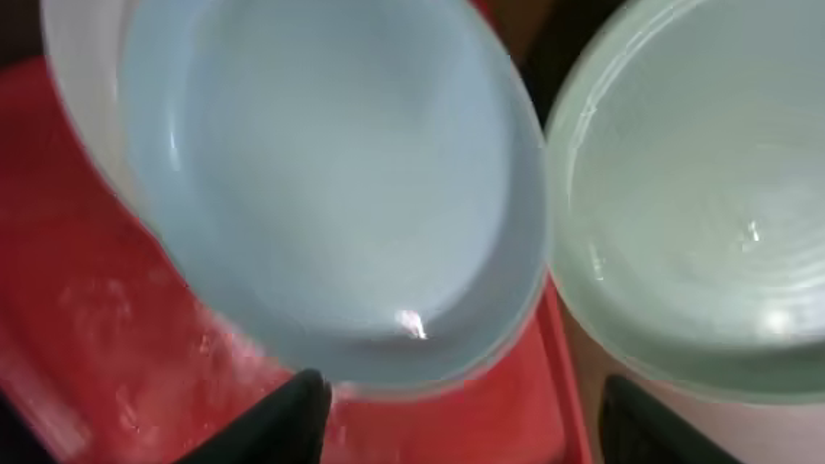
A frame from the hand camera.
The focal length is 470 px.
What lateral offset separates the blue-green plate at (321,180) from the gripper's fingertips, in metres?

0.066 m to the left

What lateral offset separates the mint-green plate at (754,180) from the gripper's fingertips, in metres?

0.114 m to the right

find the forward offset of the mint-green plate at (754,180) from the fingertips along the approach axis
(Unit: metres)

0.101 m

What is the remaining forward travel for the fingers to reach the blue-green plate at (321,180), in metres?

0.136 m

